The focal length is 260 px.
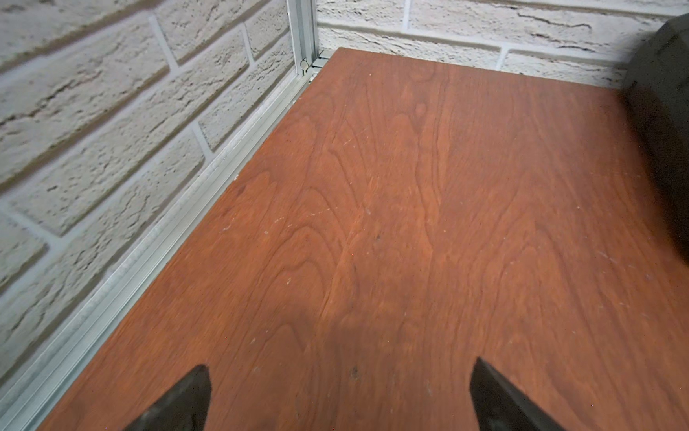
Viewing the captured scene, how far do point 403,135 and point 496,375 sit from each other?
10.08 inches

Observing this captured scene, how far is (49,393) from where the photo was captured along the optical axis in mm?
173

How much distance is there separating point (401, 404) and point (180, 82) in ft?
0.98

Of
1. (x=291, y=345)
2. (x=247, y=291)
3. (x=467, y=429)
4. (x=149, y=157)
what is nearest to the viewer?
(x=467, y=429)

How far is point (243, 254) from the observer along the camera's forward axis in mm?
217

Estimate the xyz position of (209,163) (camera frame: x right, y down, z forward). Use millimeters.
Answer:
(-153, -55, 299)

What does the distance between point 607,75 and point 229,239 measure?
0.51 meters

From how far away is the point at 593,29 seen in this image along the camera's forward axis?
337 millimetres

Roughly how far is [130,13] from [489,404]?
29.7 centimetres

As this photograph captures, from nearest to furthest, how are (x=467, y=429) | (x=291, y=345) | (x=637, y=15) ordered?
(x=467, y=429)
(x=291, y=345)
(x=637, y=15)

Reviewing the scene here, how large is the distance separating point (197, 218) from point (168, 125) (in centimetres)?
8.3

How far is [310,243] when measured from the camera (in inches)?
8.72

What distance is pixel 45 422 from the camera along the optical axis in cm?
15.7

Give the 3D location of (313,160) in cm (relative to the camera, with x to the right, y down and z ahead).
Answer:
(-3.3, -5.4, 28.2)

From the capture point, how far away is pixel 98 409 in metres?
0.16

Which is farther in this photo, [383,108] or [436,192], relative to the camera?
[383,108]

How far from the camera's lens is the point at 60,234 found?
0.587 feet

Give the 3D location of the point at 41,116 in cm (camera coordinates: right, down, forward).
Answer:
(-18.0, -5.5, 15.7)

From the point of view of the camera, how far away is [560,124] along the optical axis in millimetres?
305

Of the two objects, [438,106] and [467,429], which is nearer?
[467,429]

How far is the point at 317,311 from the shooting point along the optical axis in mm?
186

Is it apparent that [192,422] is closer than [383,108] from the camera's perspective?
Yes

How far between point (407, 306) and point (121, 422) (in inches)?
7.43
